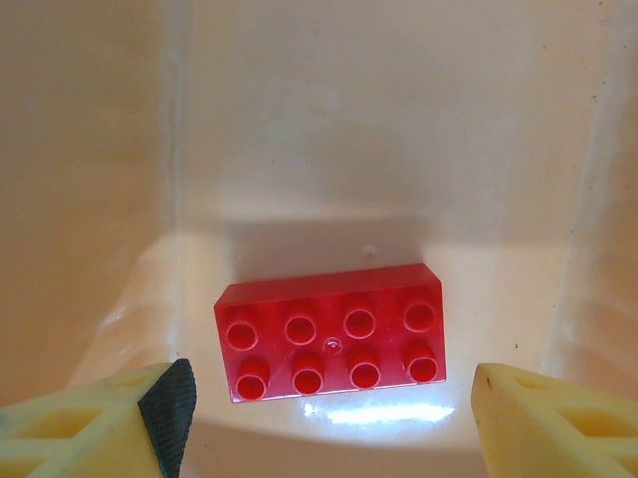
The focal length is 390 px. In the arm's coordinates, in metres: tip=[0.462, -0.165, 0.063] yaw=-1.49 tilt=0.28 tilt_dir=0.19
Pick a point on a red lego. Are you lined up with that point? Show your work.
Red lego: pixel (330, 344)
Where the gripper would land: (331, 349)
Gap right in the image ≈ 0.000 m
Gap up in the image ≈ 0.002 m
Image right, in the arm's axes = (cos(yaw), sin(yaw)) = (cos(-1.49), sin(-1.49)) = (0.081, -0.997)
Image up, in the arm's axes = (-sin(yaw), cos(yaw)) = (0.997, 0.081)
Move = gap right × image right + gap up × image up = 0.000 × (0.081, -0.997) + 0.002 × (0.997, 0.081) = (0.002, 0.000) m
New position = tip + move = (0.462, -0.165) + (0.002, 0.000) = (0.464, -0.165) m
Distance to move = √(0.002² + 0.000²) = 0.002 m
Lined up (within 0.02 m)? 0.002 < 0.02, so yes
